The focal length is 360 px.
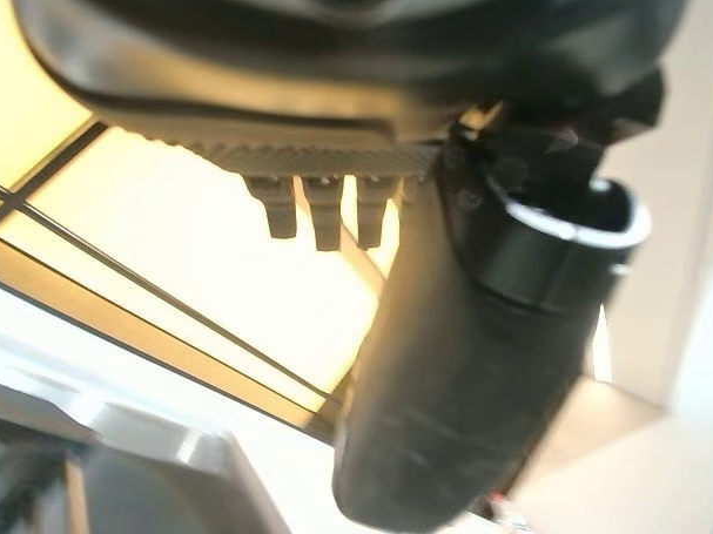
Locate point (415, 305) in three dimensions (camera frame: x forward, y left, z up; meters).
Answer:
(0.063, -0.010, -0.007)

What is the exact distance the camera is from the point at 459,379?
0.202 feet

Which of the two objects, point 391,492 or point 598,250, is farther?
point 391,492

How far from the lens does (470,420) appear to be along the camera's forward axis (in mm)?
66

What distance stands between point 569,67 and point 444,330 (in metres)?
0.04

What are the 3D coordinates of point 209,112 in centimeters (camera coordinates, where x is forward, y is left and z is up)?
(5.4, 2.1, 2.3)

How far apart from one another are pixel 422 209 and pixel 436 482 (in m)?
0.06

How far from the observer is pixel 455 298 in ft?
0.18

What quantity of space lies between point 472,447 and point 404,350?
0.081 ft

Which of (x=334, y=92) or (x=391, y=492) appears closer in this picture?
(x=334, y=92)

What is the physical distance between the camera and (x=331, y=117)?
54 mm

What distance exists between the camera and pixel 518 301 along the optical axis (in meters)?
0.05

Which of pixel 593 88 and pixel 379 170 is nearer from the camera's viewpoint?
pixel 593 88

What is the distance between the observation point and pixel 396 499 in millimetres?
80

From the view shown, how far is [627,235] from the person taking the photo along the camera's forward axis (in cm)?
5.1

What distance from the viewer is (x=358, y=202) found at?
105 mm

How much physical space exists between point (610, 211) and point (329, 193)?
2.51 inches

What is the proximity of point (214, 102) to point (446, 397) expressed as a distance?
6.1 centimetres

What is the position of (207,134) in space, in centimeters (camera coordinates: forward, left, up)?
(6.1, 2.5, 2.2)

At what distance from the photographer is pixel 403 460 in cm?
7.5
